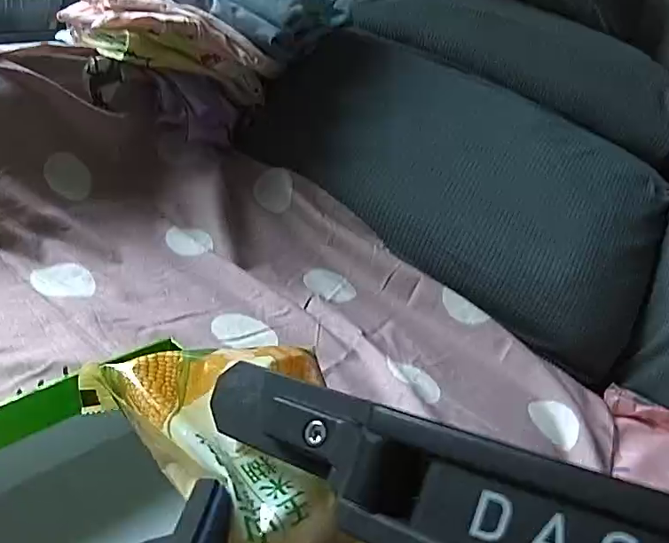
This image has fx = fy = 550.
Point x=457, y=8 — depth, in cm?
Depth: 87.8 cm.
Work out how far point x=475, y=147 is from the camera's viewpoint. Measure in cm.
Point x=475, y=147 sits about 76.6 cm away.
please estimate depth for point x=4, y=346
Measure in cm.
Roughly 39.4 cm.
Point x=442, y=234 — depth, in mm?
Roughly 727 mm from the viewpoint.
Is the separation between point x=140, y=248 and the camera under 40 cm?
No
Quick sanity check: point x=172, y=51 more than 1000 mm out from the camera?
No
